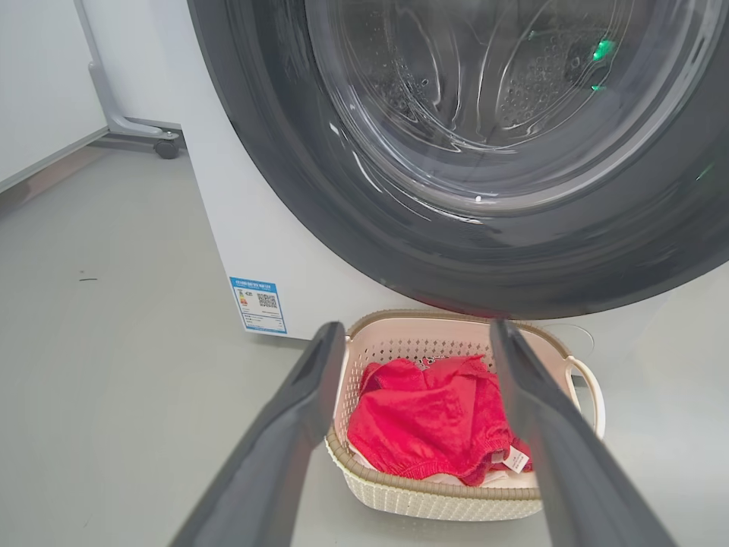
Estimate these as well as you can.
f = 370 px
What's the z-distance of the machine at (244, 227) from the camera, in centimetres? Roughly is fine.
Approx. 44 cm.
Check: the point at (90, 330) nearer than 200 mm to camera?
No.
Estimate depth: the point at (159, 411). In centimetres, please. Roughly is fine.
Approx. 47 cm.
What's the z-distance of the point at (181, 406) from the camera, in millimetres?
Approx. 478 mm.
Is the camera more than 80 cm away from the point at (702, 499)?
No.
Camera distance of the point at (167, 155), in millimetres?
Approx. 883 mm.
